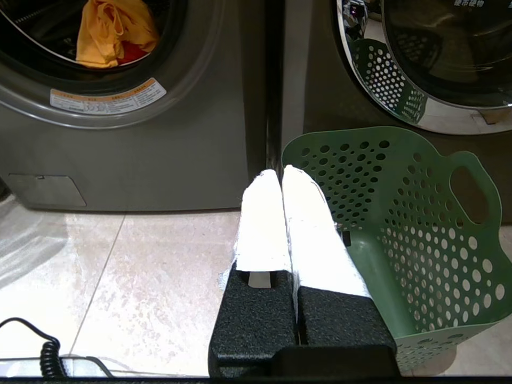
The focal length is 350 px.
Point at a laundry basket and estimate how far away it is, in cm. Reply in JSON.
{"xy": [421, 240], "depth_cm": 67.0}
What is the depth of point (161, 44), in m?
0.621
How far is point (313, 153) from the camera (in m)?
0.687
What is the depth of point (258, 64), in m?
0.655
